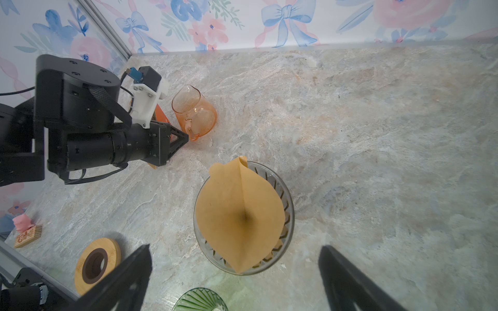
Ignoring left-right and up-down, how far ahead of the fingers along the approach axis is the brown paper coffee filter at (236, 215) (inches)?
4.7

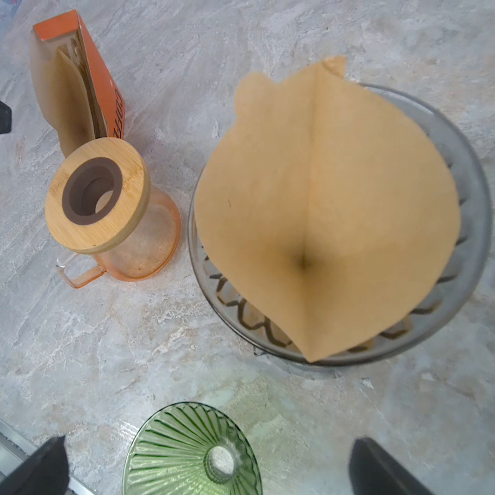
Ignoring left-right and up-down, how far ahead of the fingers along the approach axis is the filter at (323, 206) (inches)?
3.8

